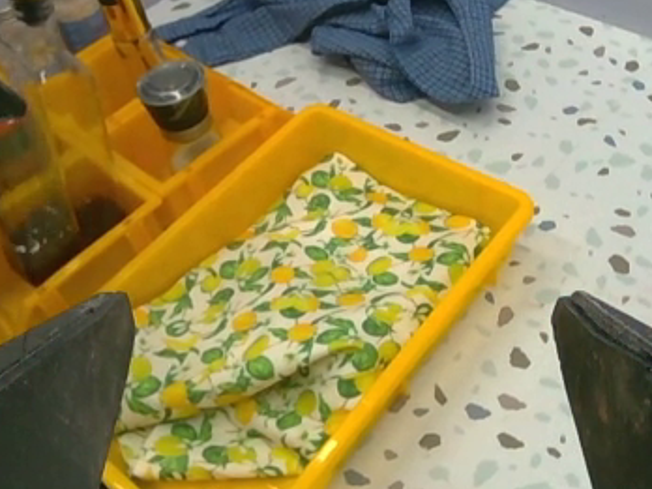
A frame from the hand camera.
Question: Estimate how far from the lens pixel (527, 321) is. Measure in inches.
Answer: The depth is 23.5 inches.

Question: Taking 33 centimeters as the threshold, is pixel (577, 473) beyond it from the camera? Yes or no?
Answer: yes

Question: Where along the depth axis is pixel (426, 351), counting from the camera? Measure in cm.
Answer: 53.2 centimeters from the camera.

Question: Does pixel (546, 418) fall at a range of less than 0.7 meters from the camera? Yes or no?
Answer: yes

